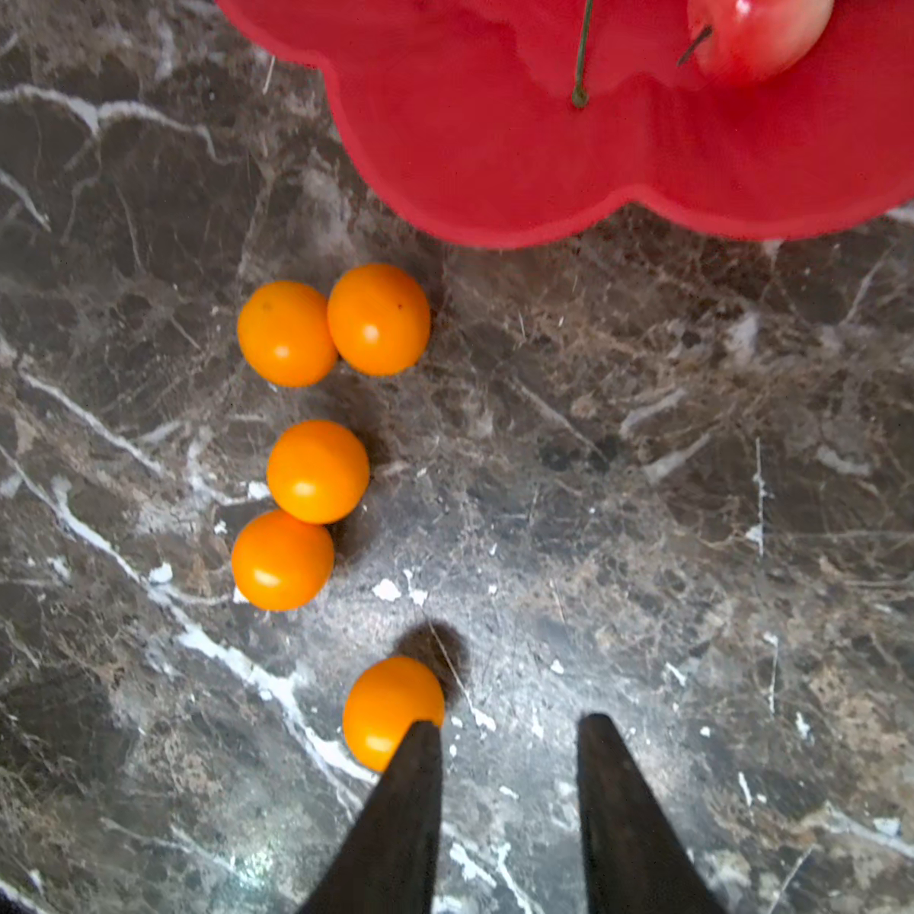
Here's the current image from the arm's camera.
(1) Of the glossy red flower-shaped bowl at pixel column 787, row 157 and the thin green stem at pixel column 580, row 87, which is nearer to your fingertips?
Solution: the glossy red flower-shaped bowl
(2) The oval orange fruit at pixel column 279, row 550: nearer than 8 inches to the end effector's fingertips?
Solution: yes
